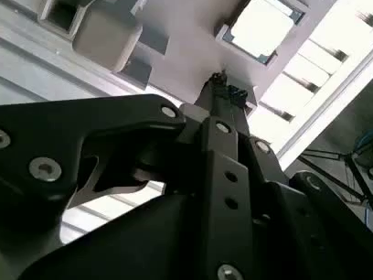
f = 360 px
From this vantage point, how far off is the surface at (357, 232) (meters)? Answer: Approx. 0.102 m
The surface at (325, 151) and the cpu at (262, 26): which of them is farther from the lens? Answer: The surface at (325, 151)
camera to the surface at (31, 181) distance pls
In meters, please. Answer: Approx. 0.070 m
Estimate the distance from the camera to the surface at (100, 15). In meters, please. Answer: Approx. 0.181 m
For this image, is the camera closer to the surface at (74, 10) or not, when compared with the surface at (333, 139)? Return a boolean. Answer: True
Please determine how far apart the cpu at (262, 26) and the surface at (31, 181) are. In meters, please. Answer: Approx. 0.273 m
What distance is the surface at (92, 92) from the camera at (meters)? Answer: Approx. 0.370 m
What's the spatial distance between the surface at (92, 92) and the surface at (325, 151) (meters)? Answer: Approx. 1.265 m
